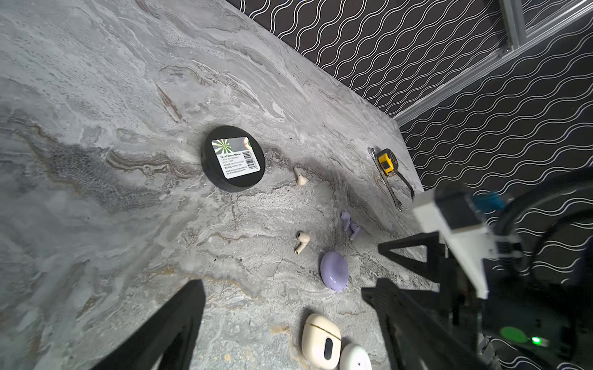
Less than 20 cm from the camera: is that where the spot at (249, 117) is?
No.
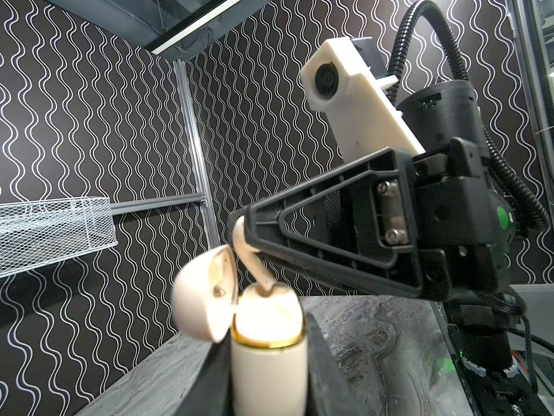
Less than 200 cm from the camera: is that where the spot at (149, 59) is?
Yes.
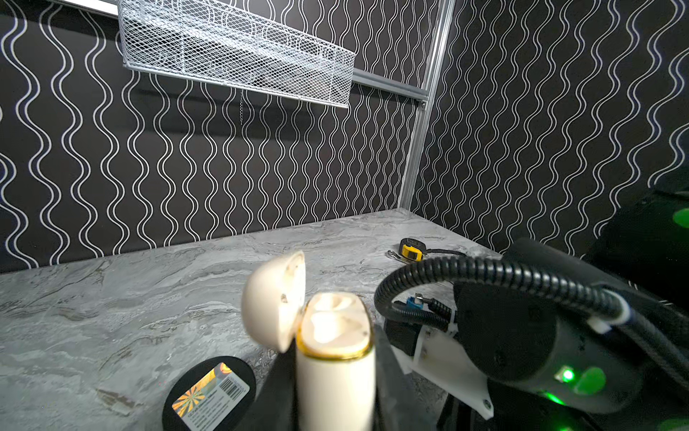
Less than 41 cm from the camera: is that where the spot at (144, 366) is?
Yes.
